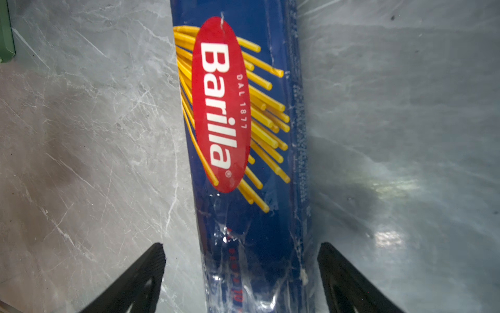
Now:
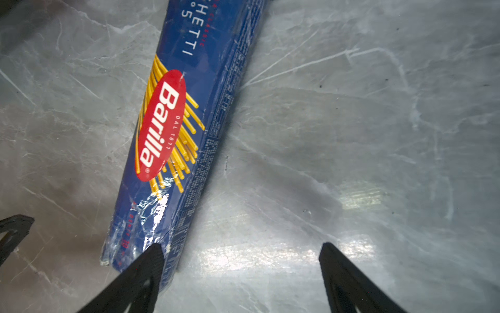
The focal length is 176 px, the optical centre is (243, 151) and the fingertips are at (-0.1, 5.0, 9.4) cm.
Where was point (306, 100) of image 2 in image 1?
[366, 41]
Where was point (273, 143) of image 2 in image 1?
[311, 106]
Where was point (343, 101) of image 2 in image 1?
[430, 39]
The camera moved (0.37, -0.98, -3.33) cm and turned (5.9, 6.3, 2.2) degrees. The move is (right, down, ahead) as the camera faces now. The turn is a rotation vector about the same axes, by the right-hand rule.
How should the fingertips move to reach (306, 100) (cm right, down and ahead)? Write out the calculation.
Match in image 1: (366, 41)
Lens distortion: small
With the camera's turn undone = (366, 41) rotated by (-5.9, -6.3, -2.2) degrees = (330, 67)
Disparity in y = 67 - 100 = -33 px
Pixels from centre = 67 - 151 = -84 px
Depth = (focal length · move down - pixels from centre · move ahead) / disparity = (176 · (-0.98) - (-84) · (-3.33)) / (-33) = (-172.48 - 279.72) / (-33) = -452.2 / (-33) = 13.7 cm
Right of the camera ≈ 4.9 cm
Down from the camera ≈ -3.7 cm
Offset = (right, down, depth) - fingertips = (4.9, -3.7, 13.7) - (-0.1, 5.0, 9.4) = (5.0, -8.7, 4.3) cm
Would closing now pinch that exact spot? no
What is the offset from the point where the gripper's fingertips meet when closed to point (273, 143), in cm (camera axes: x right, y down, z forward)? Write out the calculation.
Match in image 1: (311, 106)
Lens distortion: small, but non-square pixels can throw off triangulation
Depth by eye ≈ 15.1 cm
Right of the camera = (x - centre x) · depth / focal length = (273 - 243) · 15.1 / 176 = 2.6 cm
Down from the camera = (y - centre y) · depth / focal length = (143 - 151) · 15.1 / 176 = -0.7 cm
Offset = (right, down, depth) - fingertips = (2.6, -0.7, 15.1) - (-0.1, 5.0, 9.4) = (2.7, -5.7, 5.7) cm
Would closing now pinch that exact spot? no
